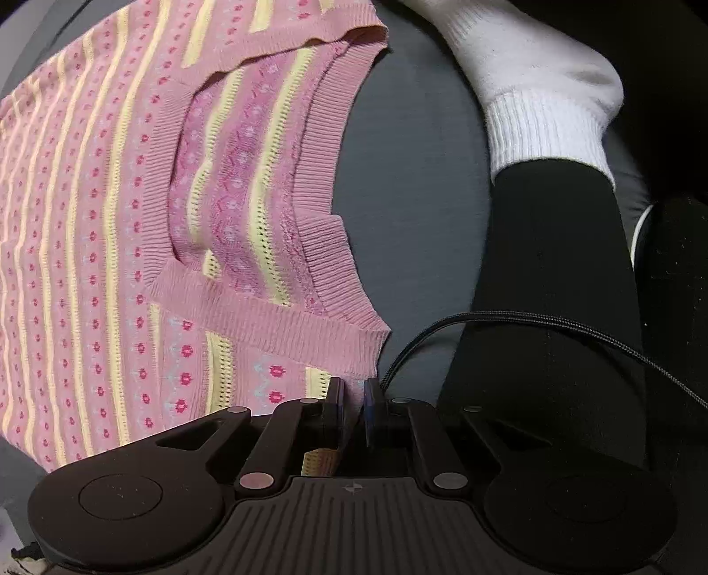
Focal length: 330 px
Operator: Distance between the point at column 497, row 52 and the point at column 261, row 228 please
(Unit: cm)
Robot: about 16.1 centimetres
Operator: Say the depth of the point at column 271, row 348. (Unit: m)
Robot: about 0.163 metres
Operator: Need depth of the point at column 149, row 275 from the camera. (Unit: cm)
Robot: about 18.3 centimetres
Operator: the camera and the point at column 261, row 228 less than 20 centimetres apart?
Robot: yes
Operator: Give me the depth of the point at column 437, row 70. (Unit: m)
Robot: about 0.162 metres
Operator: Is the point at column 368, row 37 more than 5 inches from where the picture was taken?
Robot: yes
